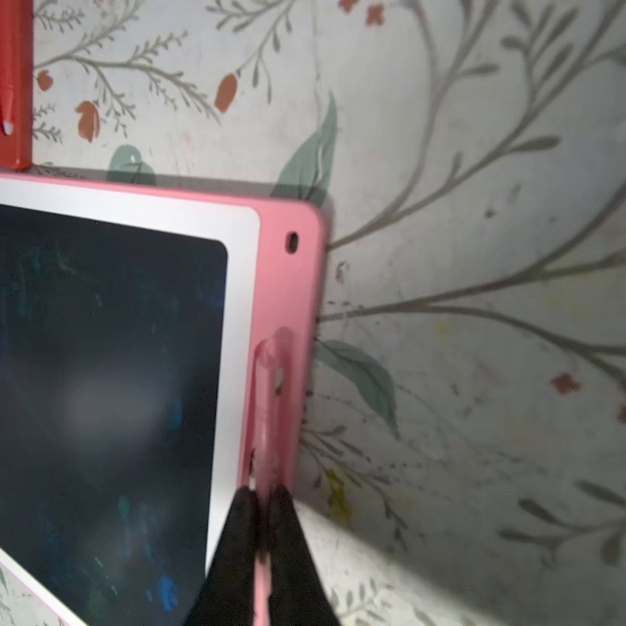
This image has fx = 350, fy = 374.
Q: How far is the tablet at <74, 311> from the end effector fingertips?
A: 89 millimeters
